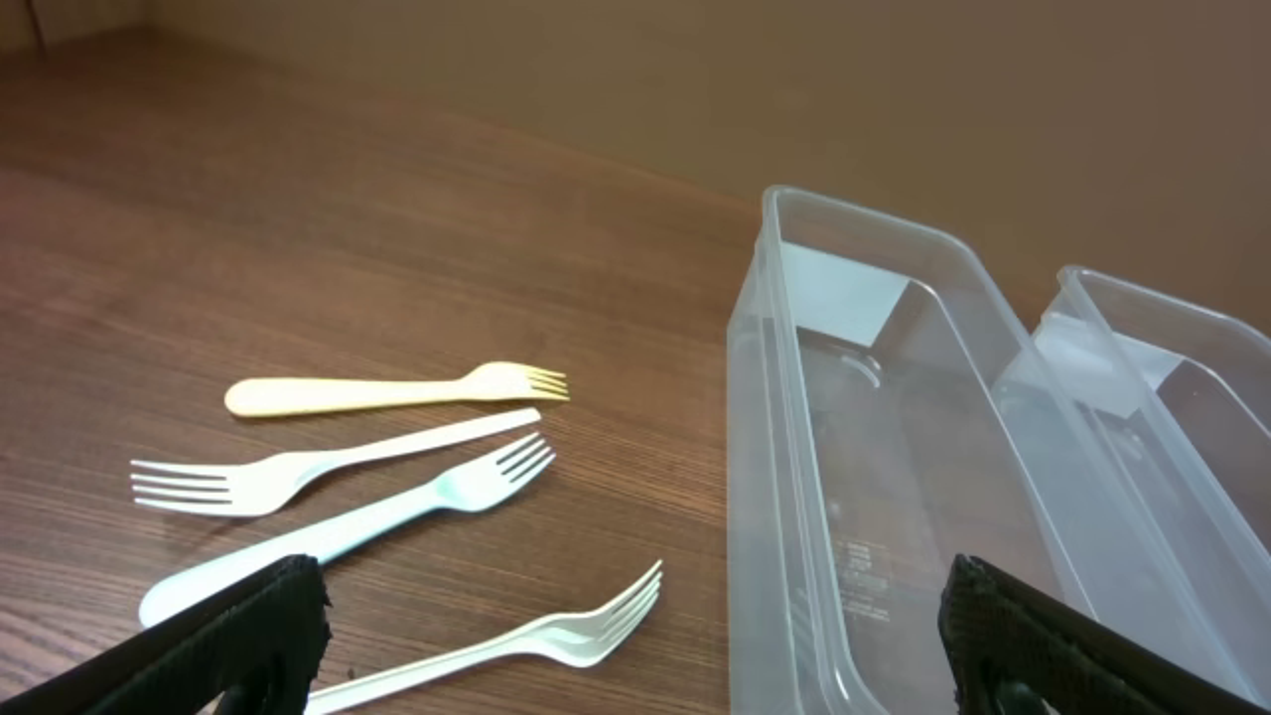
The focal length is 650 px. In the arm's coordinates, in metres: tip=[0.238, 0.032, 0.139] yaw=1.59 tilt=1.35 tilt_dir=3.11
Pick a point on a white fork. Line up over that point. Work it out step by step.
White fork: pixel (473, 485)
Spot straight below the gripper: below the image
Error right in the image: about -0.035 m
Error up in the image: about 0.133 m
Image right, in the arm's axes = (cos(yaw), sin(yaw)) = (cos(1.59), sin(1.59)) = (-0.019, 1.000)
Image up, in the arm's axes = (-sin(yaw), cos(yaw)) = (-1.000, -0.019)
Move = error right * image right + error up * image up = -0.035 * (-0.019, 1.000) + 0.133 * (-1.000, -0.019) = (-0.132, -0.038) m
Target = tip + move = (0.238, 0.032) + (-0.132, -0.038) = (0.106, -0.006) m
Length of the move = sqrt((-0.132)^2 + (-0.038)^2) = 0.137 m
Lined up before moving (within 0.02 m)? 0.137 >= 0.02, so no
